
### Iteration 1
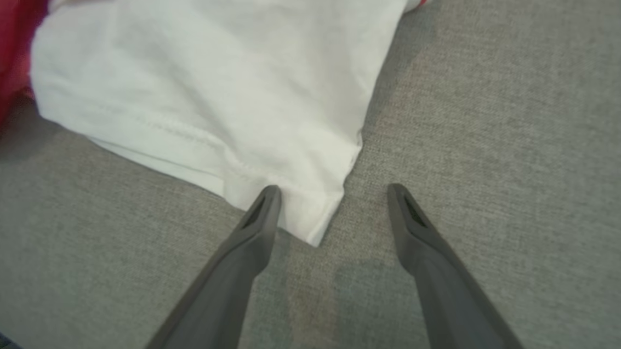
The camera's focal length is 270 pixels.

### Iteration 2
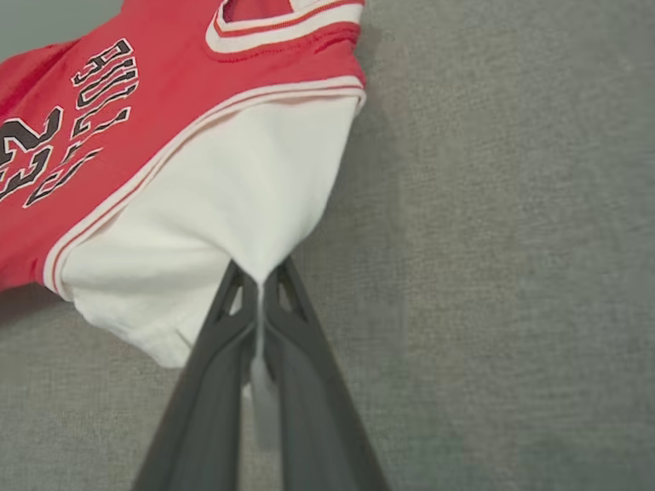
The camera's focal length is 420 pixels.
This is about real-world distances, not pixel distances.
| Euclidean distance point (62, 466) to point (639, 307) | 24.7 cm |
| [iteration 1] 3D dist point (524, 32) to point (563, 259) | 9.3 cm |
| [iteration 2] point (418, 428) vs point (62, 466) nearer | point (418, 428) |
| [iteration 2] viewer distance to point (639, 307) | 15.5 cm |
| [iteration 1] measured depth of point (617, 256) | 8.6 cm |
